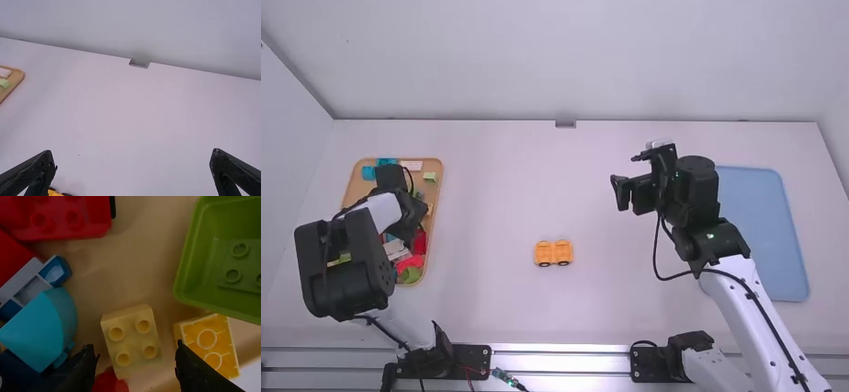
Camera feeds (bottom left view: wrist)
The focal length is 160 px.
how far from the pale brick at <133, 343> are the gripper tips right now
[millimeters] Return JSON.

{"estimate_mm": 6}

